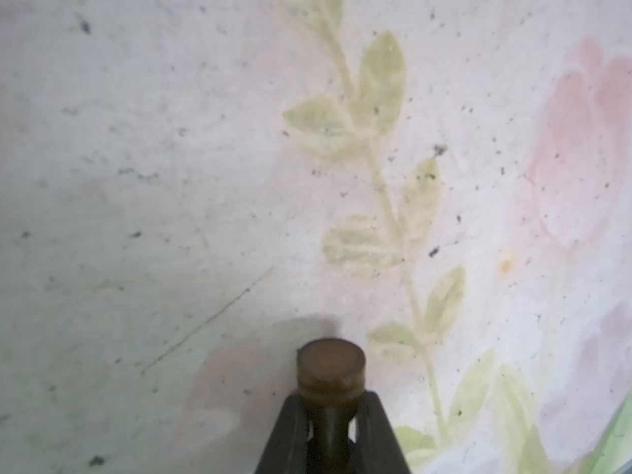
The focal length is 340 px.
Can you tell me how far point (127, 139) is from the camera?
2.77 inches

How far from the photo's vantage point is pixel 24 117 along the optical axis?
64mm

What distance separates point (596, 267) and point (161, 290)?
0.159m

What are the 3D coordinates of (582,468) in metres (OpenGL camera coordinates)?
(0.131, -0.106, -0.165)

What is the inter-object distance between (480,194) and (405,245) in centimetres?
3.0

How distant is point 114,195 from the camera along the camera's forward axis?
0.236ft

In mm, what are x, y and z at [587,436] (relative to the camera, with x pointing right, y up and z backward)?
(130, -89, -160)

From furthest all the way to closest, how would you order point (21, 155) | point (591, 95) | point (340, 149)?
point (591, 95), point (340, 149), point (21, 155)

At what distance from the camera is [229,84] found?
7.4cm

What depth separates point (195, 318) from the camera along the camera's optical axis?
8.4 cm

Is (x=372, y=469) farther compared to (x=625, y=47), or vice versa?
(x=625, y=47)

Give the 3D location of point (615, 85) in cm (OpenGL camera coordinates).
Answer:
(10.7, 5.1, -11.4)

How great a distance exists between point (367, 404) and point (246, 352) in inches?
1.29

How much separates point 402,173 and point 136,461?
0.316ft

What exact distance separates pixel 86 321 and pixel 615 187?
177 millimetres

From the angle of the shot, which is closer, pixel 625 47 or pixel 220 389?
pixel 220 389

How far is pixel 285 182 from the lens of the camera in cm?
8.3

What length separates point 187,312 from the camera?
0.271 ft

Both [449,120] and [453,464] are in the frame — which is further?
[453,464]

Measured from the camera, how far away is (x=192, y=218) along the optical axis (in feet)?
0.256

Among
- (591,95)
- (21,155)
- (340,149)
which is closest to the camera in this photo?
(21,155)

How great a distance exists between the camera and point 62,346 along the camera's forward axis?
0.248ft

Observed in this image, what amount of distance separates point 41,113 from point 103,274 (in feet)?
0.103
